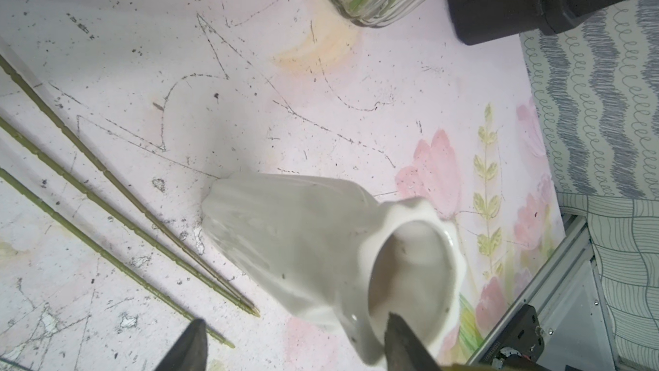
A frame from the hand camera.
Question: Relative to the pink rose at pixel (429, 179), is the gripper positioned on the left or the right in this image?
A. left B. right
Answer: A

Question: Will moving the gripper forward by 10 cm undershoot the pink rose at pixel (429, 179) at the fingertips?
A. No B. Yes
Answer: B

